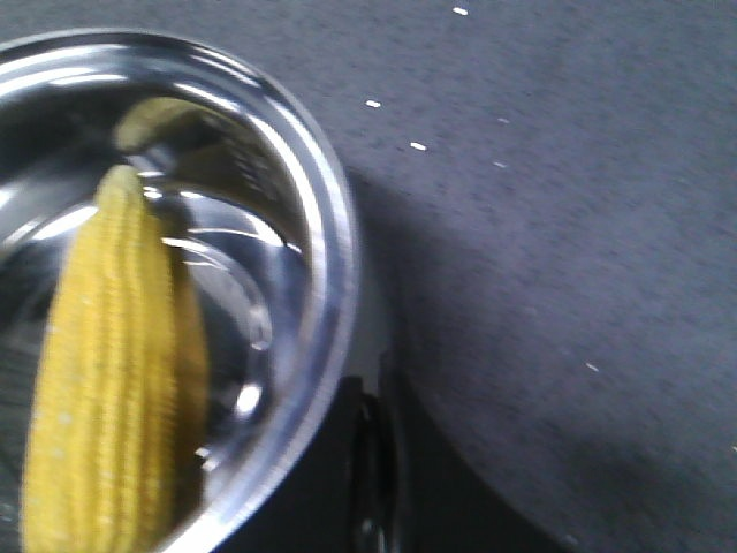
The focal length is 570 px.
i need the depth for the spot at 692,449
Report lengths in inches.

Roughly 10.6 inches from the viewpoint.

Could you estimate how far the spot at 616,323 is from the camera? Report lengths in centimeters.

Estimated at 29.7 centimeters.

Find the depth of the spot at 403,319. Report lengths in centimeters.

The camera is 30.8 centimeters from the spot at 403,319.

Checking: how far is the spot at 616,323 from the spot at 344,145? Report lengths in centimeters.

It comes to 18.8 centimeters.

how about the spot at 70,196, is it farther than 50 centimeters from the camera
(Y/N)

N

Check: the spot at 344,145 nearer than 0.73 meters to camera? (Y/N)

Y

